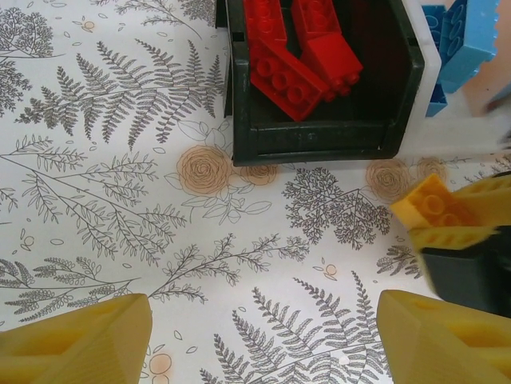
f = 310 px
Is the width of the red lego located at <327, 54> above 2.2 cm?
yes

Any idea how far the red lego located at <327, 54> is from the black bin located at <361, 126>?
7.0 cm

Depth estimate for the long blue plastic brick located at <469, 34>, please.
20.1 cm

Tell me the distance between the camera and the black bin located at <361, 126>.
21.1 cm

